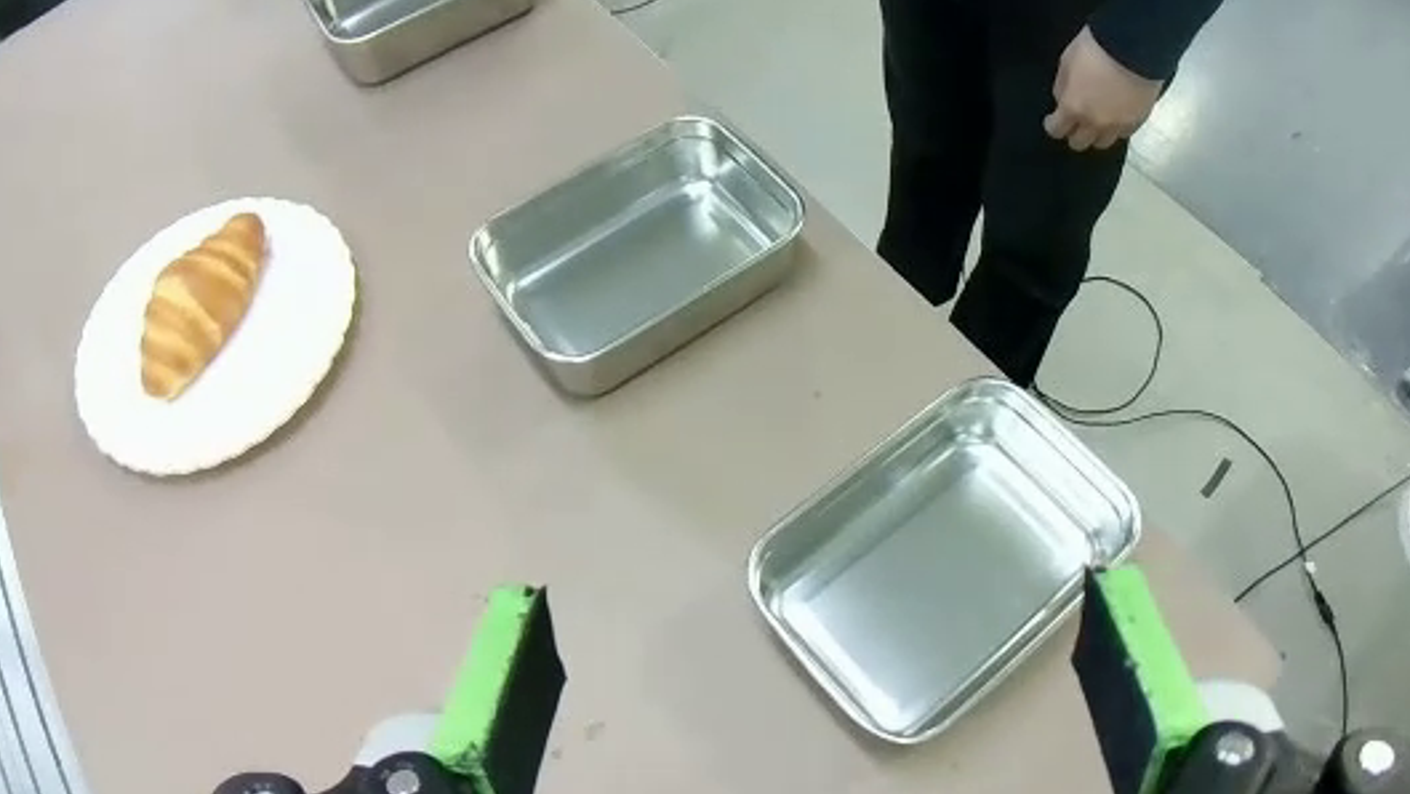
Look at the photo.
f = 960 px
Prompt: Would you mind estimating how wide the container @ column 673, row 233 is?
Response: ~18.9 cm.

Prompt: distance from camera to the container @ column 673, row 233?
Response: ~63.1 cm.

